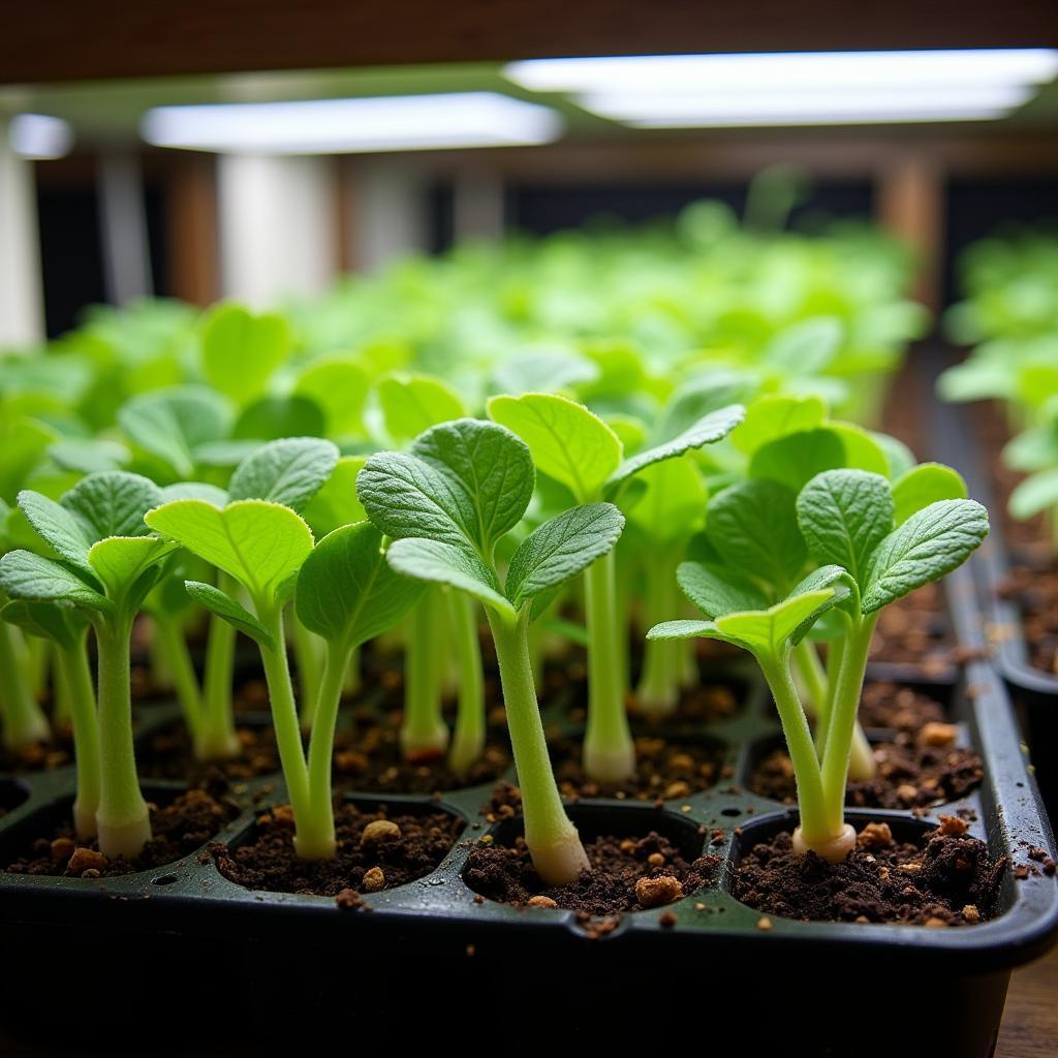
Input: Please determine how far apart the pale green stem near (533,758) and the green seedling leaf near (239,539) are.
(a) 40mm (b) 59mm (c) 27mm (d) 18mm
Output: (b)
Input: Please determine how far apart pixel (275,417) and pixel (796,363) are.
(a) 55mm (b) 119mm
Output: (b)
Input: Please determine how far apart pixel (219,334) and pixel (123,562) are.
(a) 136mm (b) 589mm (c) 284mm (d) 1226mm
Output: (a)
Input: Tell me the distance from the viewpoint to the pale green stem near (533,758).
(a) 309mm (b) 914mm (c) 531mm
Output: (a)
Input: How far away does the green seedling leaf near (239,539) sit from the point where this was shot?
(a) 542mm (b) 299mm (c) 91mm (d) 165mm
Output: (b)
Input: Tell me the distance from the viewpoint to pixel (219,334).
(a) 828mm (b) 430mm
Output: (b)
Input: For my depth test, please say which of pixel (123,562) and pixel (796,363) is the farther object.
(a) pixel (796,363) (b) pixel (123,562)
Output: (a)
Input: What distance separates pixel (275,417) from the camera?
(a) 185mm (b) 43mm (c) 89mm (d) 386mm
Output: (d)
